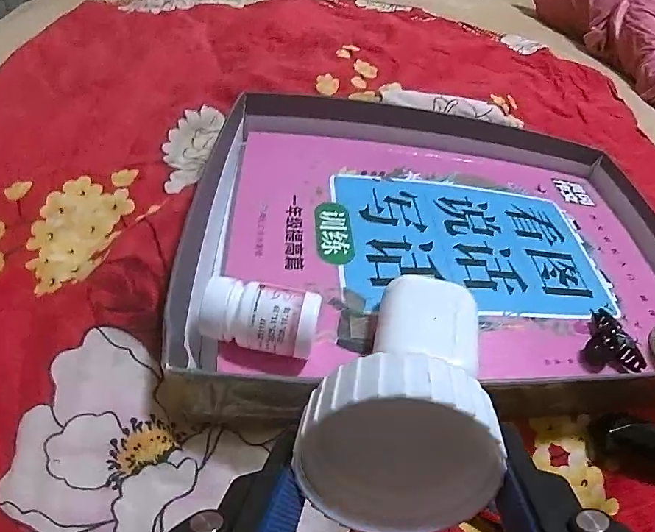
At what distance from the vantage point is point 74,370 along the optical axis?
15.5cm

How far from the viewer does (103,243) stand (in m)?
0.229

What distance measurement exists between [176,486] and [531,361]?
168 millimetres

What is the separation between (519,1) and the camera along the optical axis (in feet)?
3.659

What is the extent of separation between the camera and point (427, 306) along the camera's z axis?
189mm

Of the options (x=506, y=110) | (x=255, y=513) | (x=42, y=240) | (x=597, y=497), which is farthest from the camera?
(x=506, y=110)

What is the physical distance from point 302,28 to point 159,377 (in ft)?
1.460

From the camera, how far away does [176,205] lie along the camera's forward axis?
242 millimetres

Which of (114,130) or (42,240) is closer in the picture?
(42,240)

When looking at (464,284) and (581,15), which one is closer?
(464,284)

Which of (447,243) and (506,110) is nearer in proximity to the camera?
(447,243)

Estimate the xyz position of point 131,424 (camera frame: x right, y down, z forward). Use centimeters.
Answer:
(-7.6, 5.7, 15.2)

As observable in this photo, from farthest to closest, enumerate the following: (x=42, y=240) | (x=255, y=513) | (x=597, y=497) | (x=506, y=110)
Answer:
(x=506, y=110) → (x=42, y=240) → (x=597, y=497) → (x=255, y=513)

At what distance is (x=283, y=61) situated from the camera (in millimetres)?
391

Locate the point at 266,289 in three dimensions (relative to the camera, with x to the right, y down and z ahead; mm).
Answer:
(-24, 9, 177)

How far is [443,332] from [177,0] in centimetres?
60.8

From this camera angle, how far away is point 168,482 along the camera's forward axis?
5.60 inches

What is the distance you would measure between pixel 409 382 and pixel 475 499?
3.6cm

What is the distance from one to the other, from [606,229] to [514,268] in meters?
0.117

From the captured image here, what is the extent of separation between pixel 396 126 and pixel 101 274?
229mm

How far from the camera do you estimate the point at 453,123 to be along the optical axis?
32.5cm

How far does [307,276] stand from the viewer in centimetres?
22.2

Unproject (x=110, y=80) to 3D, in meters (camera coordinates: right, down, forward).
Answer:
(-0.201, -0.171, 0.354)
